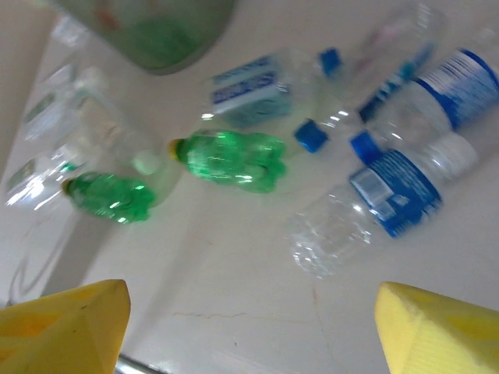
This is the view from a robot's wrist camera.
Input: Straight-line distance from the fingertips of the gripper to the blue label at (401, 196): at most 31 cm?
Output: Yes.
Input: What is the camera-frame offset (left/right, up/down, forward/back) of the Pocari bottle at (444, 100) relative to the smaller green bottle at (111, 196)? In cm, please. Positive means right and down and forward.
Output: (32.5, -8.0, -14.6)
